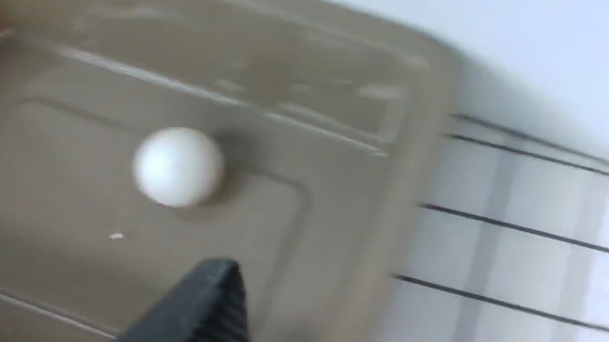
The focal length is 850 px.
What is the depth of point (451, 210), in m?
0.400
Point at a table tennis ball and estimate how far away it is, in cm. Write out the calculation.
Location: (178, 155)
Edge pixels: (133, 167), (223, 167)
Apparent size = 223 - 133 = 90 px
Actual size ~ 3.9 cm
Distance = focal length * actual size / apparent size = 850 * 3.9 / 90 = 36.8 cm
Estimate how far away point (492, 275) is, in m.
0.389
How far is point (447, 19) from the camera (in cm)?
34.4
